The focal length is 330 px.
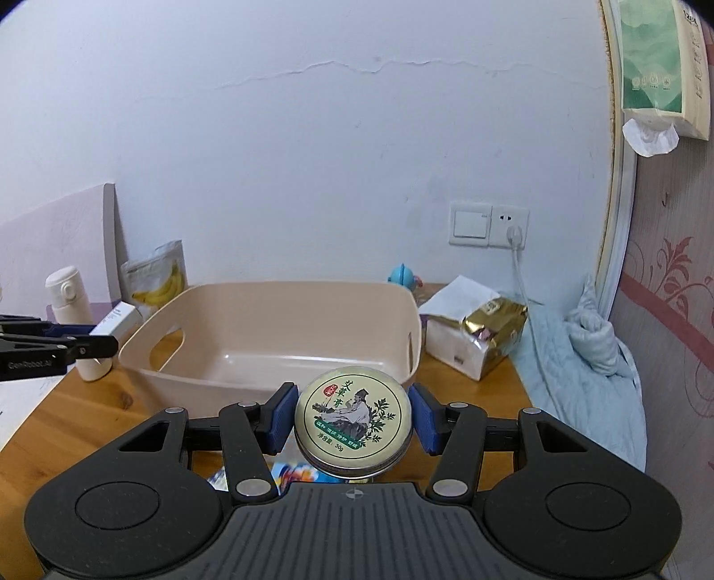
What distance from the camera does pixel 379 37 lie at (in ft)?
1.55

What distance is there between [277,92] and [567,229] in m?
0.68

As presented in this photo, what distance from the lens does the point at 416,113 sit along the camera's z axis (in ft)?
1.79

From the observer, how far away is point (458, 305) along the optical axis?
454 mm

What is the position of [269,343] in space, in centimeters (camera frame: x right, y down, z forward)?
(-12.1, 4.2, 46.4)

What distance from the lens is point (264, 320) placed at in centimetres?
44.9

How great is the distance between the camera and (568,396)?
416 mm

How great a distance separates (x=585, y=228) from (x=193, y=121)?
0.90 m

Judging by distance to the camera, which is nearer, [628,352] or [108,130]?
[628,352]

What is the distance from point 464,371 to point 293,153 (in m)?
0.51

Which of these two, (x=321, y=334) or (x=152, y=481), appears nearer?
(x=152, y=481)

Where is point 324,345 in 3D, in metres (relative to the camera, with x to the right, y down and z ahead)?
(-0.041, 0.044, 0.456)

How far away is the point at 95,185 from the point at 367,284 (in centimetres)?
78.8

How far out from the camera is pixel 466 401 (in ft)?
1.26

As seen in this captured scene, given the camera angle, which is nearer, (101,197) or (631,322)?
(631,322)

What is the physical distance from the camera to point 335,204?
643 millimetres

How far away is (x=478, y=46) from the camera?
0.46m

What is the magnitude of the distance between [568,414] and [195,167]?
2.732 feet

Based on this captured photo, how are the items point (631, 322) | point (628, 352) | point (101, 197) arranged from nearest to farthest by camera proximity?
point (628, 352)
point (631, 322)
point (101, 197)

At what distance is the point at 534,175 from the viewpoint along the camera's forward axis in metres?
0.58

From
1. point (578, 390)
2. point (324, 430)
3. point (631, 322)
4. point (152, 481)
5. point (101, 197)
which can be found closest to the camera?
point (152, 481)

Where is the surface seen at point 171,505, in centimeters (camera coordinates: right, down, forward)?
(-3.3, 3.5, 4.7)

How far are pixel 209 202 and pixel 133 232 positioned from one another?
246 millimetres
